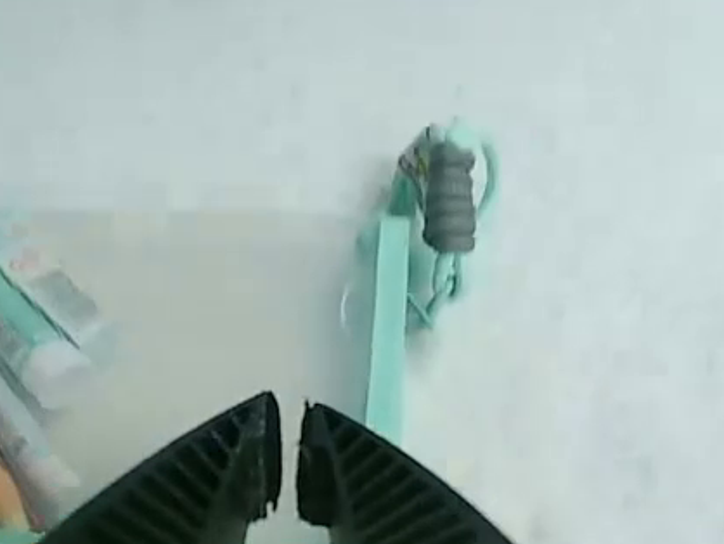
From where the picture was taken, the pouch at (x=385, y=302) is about 0.257 metres away.
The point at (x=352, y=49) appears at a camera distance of 0.370 metres.
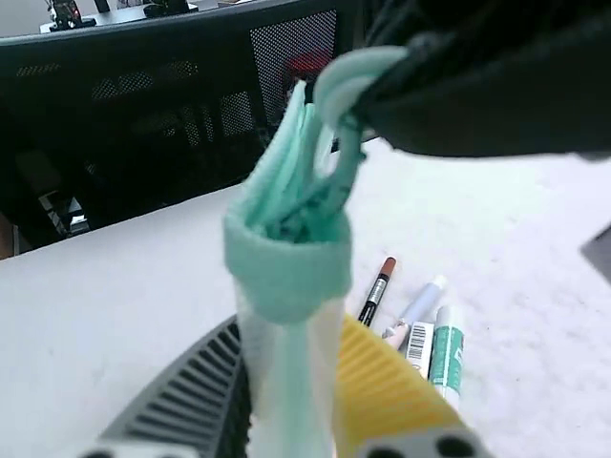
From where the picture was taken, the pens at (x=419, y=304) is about 0.335 metres away.
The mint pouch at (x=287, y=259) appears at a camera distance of 0.084 metres.
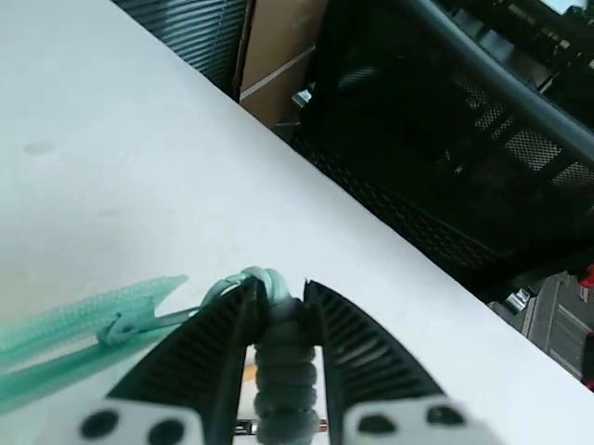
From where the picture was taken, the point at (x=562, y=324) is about 1.579 metres away.
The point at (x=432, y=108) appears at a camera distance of 0.484 metres.
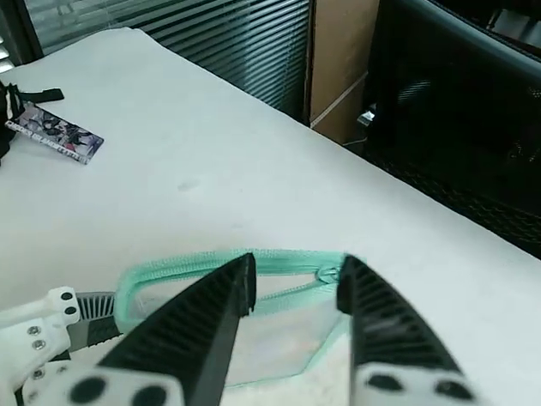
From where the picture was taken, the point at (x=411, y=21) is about 0.490 metres away.
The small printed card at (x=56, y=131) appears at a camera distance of 0.504 metres.
